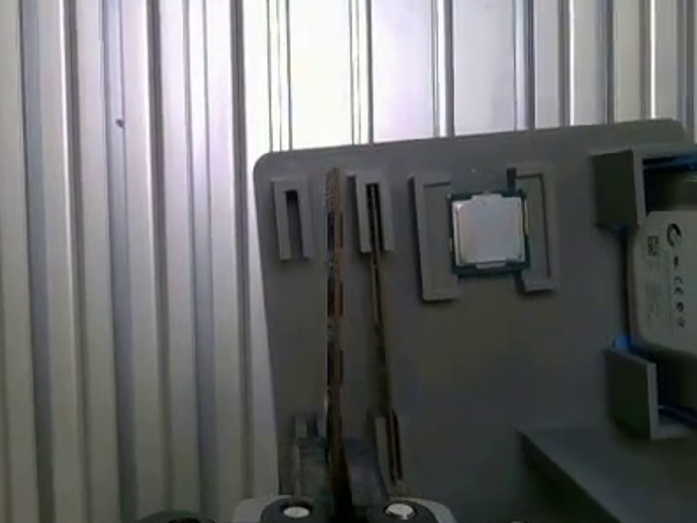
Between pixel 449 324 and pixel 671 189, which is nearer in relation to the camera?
pixel 671 189

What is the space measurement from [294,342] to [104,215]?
0.108 meters

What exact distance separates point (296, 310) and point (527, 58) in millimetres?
163

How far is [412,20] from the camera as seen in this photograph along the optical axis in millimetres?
331

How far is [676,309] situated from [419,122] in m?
0.137

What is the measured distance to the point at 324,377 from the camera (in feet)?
1.088

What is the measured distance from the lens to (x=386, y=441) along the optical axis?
320 millimetres

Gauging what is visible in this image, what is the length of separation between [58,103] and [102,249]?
7.2cm

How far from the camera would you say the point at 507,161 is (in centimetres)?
33.3

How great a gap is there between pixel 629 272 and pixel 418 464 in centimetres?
13.3

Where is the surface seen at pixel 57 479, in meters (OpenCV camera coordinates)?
(-0.141, 0.106, 0.326)

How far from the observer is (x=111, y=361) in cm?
32.5

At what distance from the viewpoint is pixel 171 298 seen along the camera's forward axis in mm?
326

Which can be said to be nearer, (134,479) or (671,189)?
(671,189)

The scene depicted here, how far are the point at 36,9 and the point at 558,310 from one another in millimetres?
287

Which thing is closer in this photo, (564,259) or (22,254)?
(22,254)

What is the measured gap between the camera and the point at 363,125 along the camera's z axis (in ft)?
1.086

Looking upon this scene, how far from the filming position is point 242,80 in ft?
1.063

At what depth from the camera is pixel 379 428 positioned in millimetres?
319

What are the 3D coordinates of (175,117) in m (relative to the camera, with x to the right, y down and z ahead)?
(-0.082, -0.068, 0.321)

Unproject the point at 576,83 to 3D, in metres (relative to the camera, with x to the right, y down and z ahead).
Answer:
(0.108, -0.085, 0.341)
